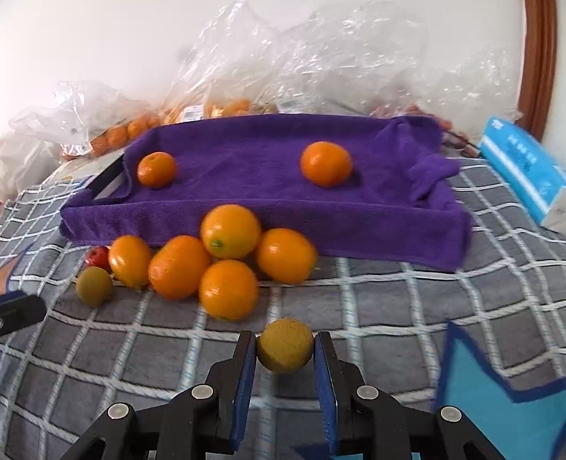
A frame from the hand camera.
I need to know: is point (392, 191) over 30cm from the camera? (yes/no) No.
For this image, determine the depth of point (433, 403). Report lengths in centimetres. 9.8cm.
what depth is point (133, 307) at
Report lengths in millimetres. 155mm.
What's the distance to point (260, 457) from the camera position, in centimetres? 8.4cm.
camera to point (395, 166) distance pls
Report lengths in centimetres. 26.5cm.
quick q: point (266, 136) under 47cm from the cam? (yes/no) Yes.
